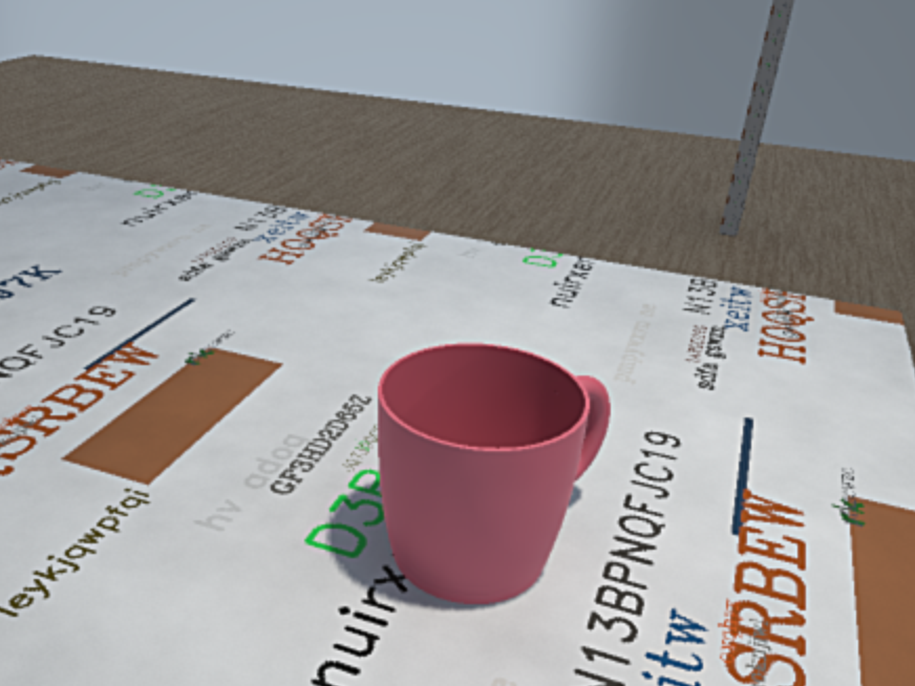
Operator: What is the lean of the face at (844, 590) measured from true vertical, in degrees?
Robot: 90 degrees
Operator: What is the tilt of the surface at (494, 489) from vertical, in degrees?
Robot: 1 degree
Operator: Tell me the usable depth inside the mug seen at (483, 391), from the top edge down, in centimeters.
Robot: 7.0cm
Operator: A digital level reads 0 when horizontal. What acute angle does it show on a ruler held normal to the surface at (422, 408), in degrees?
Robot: 3 degrees
